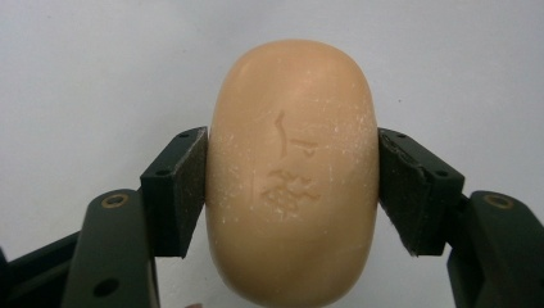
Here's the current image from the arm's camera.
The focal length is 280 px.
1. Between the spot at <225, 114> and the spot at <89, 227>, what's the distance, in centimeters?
4.6 cm.
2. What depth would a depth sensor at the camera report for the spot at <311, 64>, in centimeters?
8.2 cm.
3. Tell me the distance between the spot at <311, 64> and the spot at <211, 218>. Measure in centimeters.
5.5 cm.
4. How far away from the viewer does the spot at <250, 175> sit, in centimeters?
7.7 cm.
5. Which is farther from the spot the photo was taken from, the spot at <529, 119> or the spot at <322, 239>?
The spot at <529, 119>.
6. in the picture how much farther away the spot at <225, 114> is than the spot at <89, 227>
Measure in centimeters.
2.5 cm.
